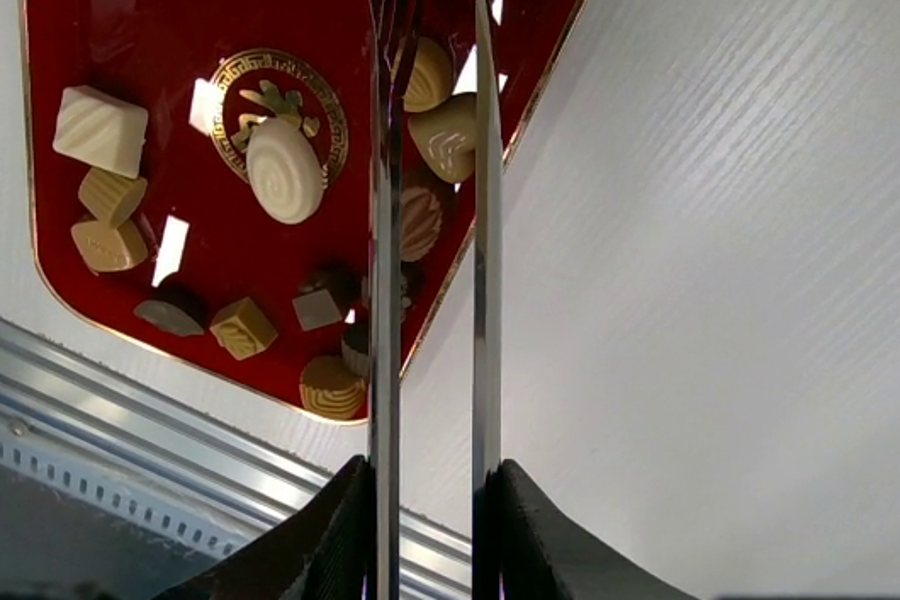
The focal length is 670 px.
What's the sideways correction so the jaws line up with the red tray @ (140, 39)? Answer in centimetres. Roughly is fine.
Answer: left: 11 centimetres
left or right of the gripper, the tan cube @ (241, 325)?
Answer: left
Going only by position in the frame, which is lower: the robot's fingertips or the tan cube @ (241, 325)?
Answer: the robot's fingertips
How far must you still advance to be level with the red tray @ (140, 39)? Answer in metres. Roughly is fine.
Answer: 0.16 metres
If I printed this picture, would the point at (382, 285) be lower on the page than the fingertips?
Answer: no
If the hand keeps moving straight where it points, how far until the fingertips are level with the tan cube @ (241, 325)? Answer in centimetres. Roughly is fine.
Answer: 12 centimetres
